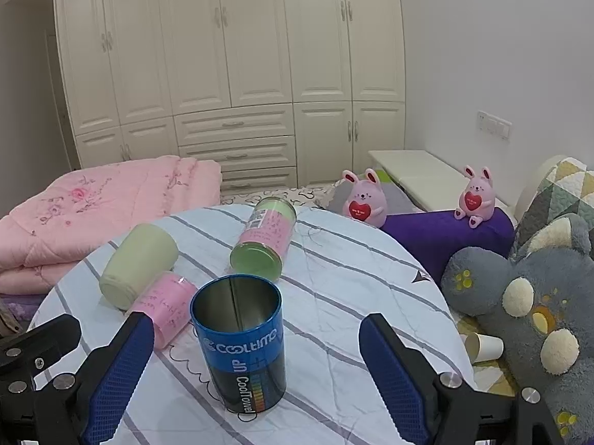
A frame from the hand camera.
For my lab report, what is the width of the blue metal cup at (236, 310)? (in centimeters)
6 cm, roughly.
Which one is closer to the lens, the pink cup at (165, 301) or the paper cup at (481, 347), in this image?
Closer: the pink cup
